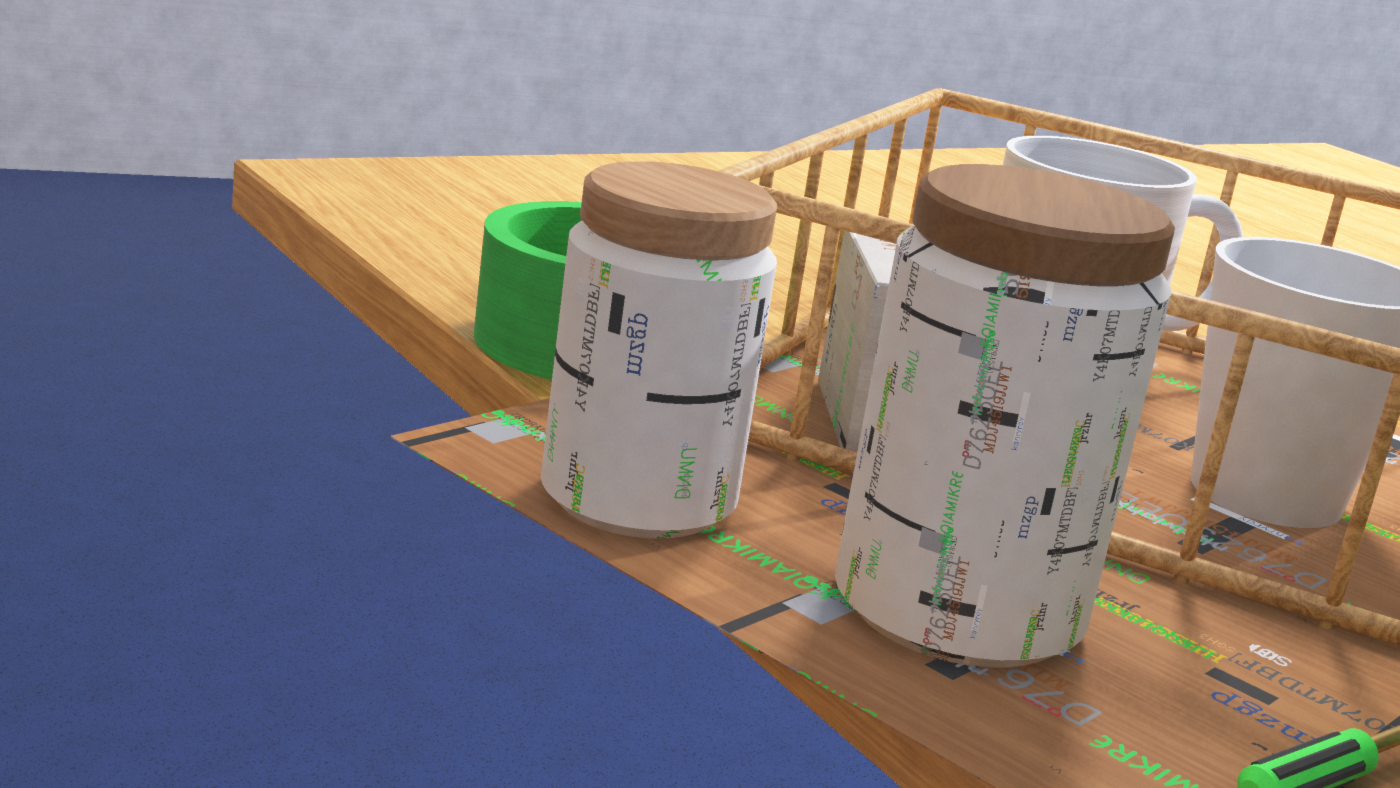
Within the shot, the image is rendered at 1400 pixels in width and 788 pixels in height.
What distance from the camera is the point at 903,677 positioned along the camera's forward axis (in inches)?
19.90

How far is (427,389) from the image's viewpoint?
2968mm

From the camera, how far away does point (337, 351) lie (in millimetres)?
3074

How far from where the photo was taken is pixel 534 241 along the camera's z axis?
2.427ft

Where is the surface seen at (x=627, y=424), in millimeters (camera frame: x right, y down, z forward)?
(-23, 10, 547)

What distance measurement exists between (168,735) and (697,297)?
1567mm

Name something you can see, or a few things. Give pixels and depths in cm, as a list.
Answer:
- jar (1002, 412): 48.3 cm

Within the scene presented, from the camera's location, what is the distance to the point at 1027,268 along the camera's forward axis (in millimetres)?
472

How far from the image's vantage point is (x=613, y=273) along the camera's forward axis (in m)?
0.533

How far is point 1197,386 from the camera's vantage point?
2.592 feet

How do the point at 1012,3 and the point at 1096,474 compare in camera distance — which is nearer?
the point at 1096,474

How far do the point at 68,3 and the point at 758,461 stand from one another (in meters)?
3.478

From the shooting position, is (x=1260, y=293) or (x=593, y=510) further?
(x=1260, y=293)

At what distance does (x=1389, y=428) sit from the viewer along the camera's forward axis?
549 mm

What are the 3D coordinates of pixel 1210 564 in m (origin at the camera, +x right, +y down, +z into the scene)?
(0.171, 0.057, 0.587)

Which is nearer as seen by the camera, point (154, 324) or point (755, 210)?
point (755, 210)

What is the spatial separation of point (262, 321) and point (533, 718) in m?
1.349
